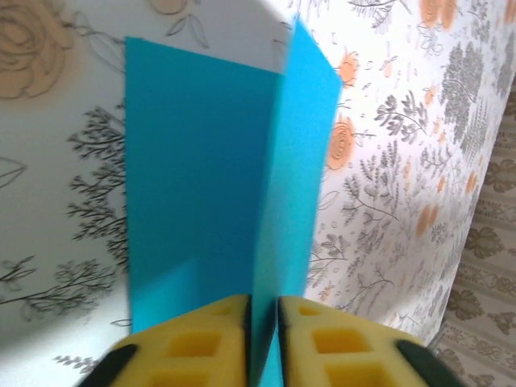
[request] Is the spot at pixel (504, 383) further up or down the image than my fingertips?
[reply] The spot at pixel (504, 383) is further down in the image.
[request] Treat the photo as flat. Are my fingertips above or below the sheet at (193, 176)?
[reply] The fingertips appear below the sheet at (193, 176) in the photo.
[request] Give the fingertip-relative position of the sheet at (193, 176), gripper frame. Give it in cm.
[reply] I'd say 2.4 cm left, 3.1 cm up and 2.7 cm forward.
